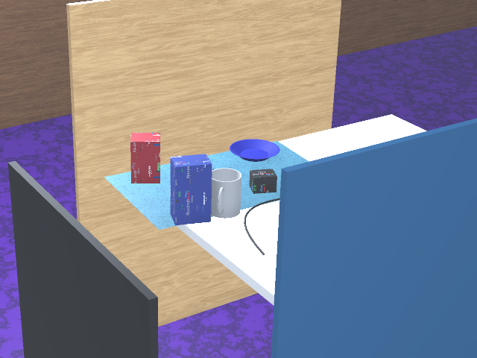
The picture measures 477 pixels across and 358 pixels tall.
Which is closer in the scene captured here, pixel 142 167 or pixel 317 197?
pixel 317 197

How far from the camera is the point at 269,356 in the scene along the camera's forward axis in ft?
10.50

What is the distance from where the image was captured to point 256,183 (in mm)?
2535

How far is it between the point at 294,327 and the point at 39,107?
3284 millimetres

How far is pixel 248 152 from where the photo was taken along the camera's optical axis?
279.5 centimetres

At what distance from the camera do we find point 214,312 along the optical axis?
3437 mm

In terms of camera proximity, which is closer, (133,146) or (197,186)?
(197,186)

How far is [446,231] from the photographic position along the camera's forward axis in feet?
7.54

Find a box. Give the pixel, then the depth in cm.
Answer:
[190, 189], 233.3 cm

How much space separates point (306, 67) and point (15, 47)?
84.39 inches

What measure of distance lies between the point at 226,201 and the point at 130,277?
1.767ft

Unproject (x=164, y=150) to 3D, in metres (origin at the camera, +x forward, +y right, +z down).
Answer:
(3.058, -0.247, -0.096)

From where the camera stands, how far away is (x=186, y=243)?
3.27 meters

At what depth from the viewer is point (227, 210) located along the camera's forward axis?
2.40 metres

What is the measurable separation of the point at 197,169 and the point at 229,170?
0.15 m

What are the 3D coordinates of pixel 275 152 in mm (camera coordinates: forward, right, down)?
(2771, 111, -80)

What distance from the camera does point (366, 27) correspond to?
640.1 cm

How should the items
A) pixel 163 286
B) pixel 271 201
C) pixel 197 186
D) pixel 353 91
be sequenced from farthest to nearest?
pixel 353 91 > pixel 163 286 > pixel 271 201 > pixel 197 186
